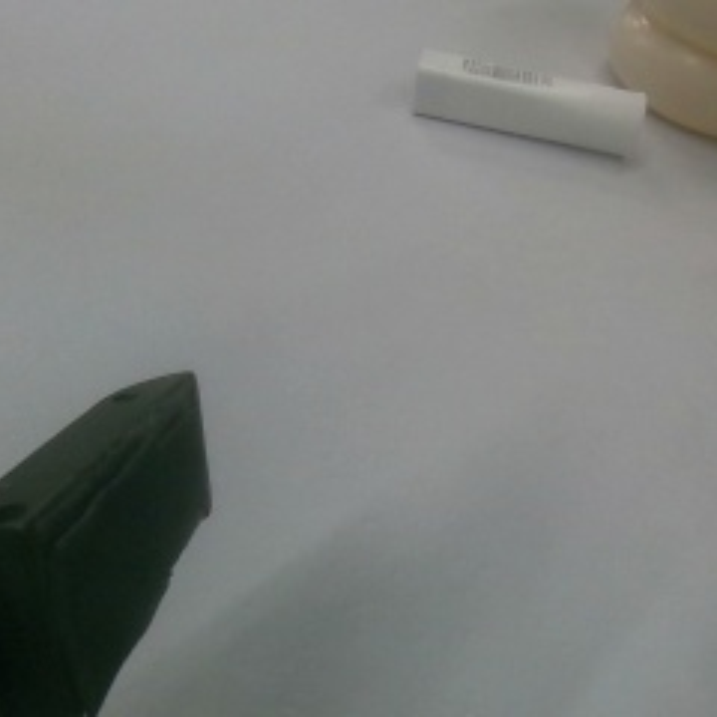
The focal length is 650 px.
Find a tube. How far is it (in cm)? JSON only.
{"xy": [530, 100], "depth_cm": 24.6}
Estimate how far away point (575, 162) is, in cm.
25.5
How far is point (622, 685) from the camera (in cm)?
12.8
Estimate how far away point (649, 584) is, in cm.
14.3
